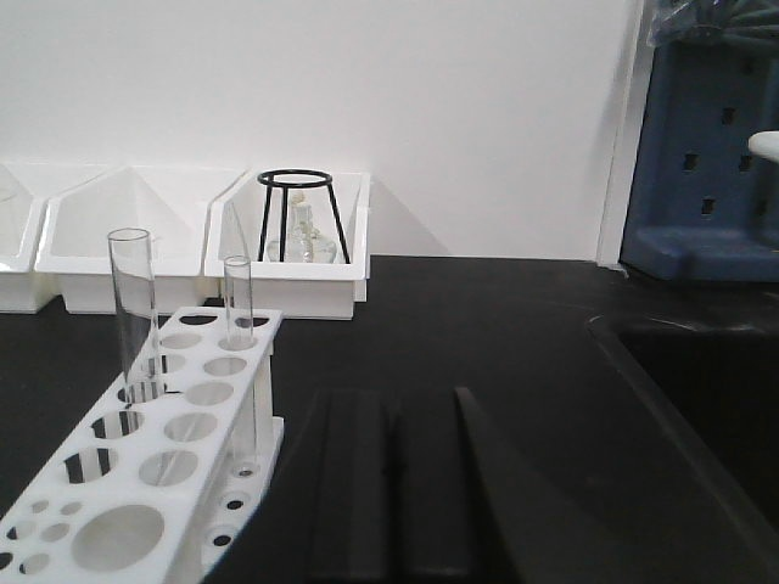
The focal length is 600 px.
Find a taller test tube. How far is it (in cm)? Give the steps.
Pixel: (128, 243)
Endpoints: (128, 227), (143, 401)
Apparent size = sqrt((143 - 128)^2 + (401 - 227)^2) = 175 px
Physical size: about 8.6 cm
Depth = focal length * physical size / apparent size = 600 * 8.6 / 175 = 29.5 cm
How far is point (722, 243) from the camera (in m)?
0.739
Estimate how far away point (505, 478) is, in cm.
8.3
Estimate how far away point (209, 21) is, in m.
0.710
